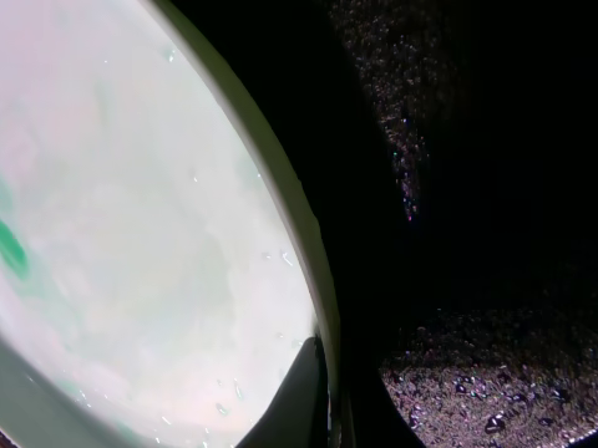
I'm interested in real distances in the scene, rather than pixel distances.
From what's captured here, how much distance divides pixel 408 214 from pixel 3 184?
138mm

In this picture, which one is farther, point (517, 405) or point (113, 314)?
point (113, 314)

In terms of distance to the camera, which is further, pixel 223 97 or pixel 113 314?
pixel 113 314

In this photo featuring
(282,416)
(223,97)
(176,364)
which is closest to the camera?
(282,416)

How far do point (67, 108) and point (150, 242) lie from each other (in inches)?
1.68

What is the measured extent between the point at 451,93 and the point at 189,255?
0.265ft

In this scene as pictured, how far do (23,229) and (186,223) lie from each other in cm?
7.8

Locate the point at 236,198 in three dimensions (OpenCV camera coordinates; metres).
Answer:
(-0.015, -0.006, 0.098)

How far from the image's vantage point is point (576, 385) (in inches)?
3.11

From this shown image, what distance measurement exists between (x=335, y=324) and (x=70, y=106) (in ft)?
0.304

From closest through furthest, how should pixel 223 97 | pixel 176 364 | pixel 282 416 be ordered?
1. pixel 282 416
2. pixel 223 97
3. pixel 176 364

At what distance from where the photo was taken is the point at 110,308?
0.145 metres

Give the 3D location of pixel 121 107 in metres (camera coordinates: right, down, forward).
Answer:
(-0.045, -0.030, 0.105)

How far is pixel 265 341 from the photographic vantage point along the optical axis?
0.364ft

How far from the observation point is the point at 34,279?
0.159 m

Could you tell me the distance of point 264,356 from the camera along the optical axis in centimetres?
11.4

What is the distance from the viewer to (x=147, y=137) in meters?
0.105

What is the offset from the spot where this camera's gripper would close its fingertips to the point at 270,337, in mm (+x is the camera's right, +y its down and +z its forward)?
(-14, -4, 15)

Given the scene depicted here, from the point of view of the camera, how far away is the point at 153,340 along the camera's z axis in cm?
14.0

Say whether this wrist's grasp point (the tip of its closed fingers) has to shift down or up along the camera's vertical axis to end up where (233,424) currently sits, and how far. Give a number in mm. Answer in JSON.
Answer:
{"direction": "down", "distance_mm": 33}

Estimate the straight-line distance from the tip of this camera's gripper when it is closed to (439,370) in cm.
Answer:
2.6

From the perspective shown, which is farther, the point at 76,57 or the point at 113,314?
the point at 113,314

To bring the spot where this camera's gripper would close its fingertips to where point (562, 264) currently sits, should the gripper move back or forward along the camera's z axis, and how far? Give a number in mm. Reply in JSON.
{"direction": "back", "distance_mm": 24}

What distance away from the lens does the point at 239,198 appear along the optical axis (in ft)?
0.320

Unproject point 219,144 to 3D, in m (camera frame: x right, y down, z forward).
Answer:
(-0.018, -0.018, 0.094)

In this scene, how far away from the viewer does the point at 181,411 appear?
14.8cm

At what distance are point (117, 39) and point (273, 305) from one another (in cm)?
7.3
